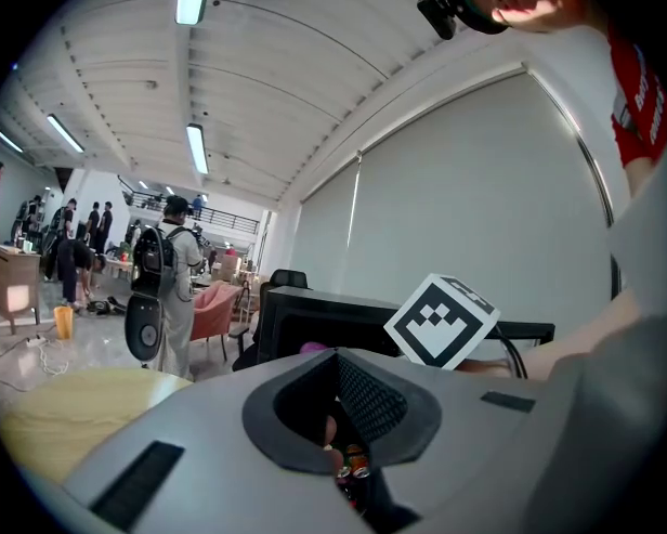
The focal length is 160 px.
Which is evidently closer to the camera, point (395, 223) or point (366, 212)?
point (395, 223)

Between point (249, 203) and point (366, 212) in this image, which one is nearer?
point (366, 212)

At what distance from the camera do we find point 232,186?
324.3 centimetres

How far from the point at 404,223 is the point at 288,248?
7.980ft

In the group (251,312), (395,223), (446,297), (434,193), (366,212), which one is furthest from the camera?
(251,312)

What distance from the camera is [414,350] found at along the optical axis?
115 mm

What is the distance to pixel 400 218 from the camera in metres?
1.157

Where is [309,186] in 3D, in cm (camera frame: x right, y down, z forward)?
(-42.3, -140.1, 268.4)

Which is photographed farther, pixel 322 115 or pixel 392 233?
pixel 322 115

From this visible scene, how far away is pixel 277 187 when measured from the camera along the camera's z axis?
331.2 cm

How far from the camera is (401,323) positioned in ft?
0.433

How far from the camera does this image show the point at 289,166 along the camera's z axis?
8.378 feet

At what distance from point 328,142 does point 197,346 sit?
3195 mm

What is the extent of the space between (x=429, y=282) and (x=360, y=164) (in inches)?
77.92

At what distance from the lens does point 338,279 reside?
170.7 centimetres

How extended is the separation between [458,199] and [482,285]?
511 mm

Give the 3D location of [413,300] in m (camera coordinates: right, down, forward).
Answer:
(0.069, 0.029, 0.132)

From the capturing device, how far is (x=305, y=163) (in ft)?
7.994

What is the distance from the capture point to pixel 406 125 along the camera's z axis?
1152 millimetres

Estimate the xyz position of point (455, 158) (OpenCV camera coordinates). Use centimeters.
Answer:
(79.1, -70.5, 80.7)

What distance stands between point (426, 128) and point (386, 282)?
1.306 metres

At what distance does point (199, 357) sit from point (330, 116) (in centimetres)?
319.4

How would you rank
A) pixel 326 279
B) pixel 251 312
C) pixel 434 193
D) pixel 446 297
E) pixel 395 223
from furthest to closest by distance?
pixel 251 312
pixel 326 279
pixel 395 223
pixel 434 193
pixel 446 297
